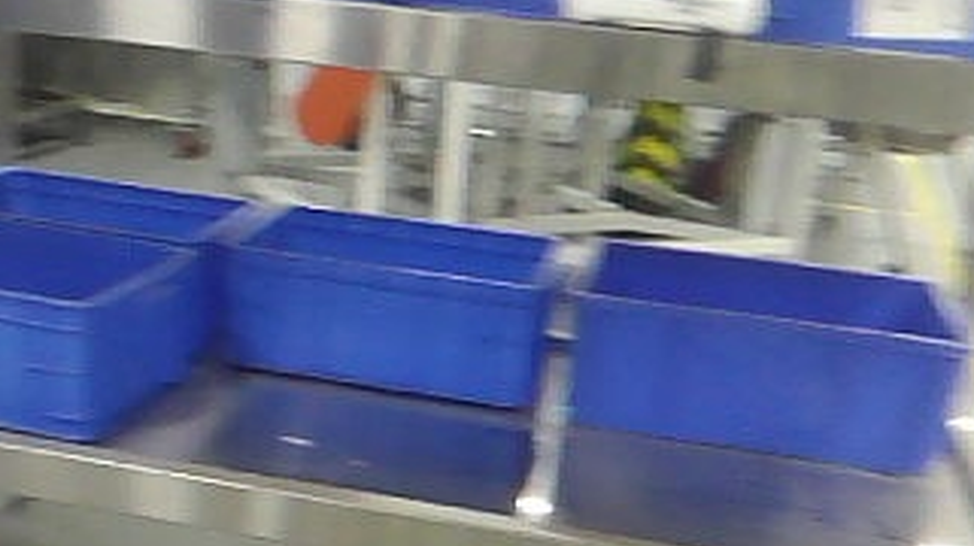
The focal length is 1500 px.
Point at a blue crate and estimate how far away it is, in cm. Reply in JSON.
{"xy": [772, 356], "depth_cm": 175.1}
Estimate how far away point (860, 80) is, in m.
1.292
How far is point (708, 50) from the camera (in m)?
1.312
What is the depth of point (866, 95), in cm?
129.4
